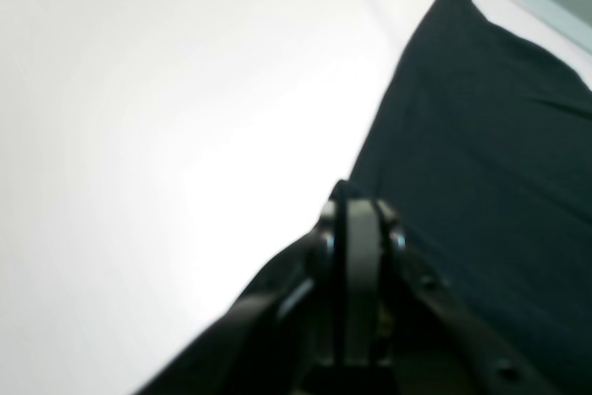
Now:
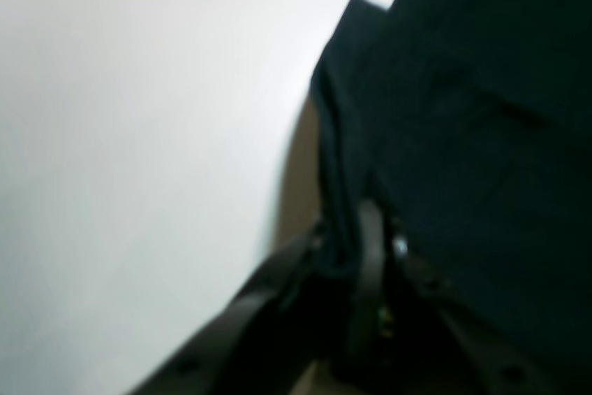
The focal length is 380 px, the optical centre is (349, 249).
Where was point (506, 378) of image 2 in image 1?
on the gripper
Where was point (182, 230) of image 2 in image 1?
out of view
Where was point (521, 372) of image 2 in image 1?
on the gripper
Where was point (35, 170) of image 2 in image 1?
out of view
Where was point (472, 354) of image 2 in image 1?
on the gripper
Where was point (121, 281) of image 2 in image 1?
out of view
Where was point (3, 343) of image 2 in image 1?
out of view
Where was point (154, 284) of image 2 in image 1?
out of view
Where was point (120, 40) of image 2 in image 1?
out of view
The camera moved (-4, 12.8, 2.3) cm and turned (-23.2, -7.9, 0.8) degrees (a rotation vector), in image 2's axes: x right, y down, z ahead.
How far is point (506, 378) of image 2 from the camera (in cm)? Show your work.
Match in image 1: it moves with the camera, so can't triangulate
Estimated depth: about 6.2 cm
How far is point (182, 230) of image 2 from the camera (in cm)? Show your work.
Match in image 1: out of view, so can't triangulate
Estimated depth: about 14.5 cm
